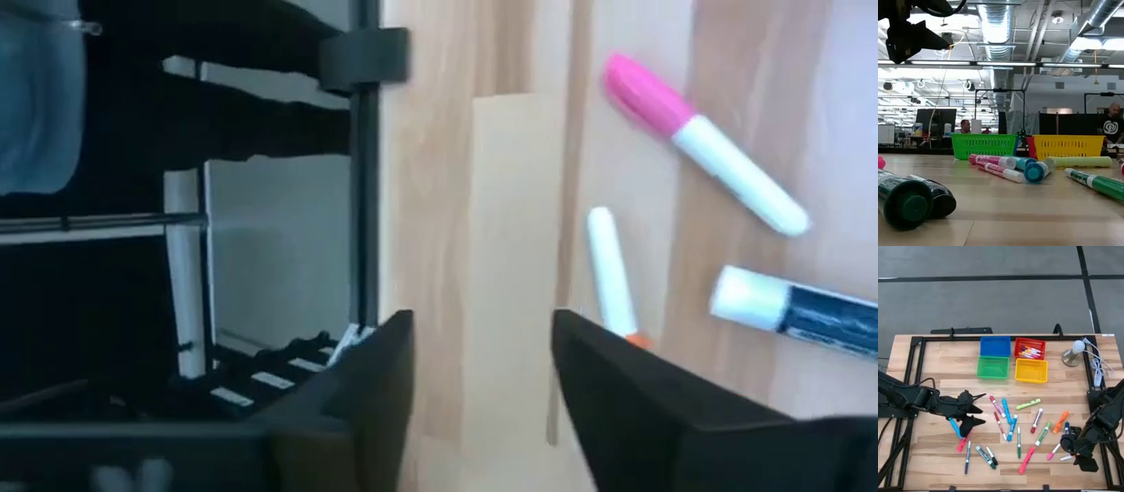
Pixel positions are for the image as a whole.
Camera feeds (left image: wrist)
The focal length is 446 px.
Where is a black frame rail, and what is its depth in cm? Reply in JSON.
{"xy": [365, 205], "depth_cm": 24.1}
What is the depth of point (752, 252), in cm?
15.4
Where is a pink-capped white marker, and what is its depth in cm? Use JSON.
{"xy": [707, 143], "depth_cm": 15.0}
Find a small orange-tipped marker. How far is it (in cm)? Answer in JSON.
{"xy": [611, 273], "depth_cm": 17.7}
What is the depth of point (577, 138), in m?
0.182
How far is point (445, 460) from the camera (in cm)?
23.1
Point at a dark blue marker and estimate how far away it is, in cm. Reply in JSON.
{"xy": [804, 313], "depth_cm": 13.6}
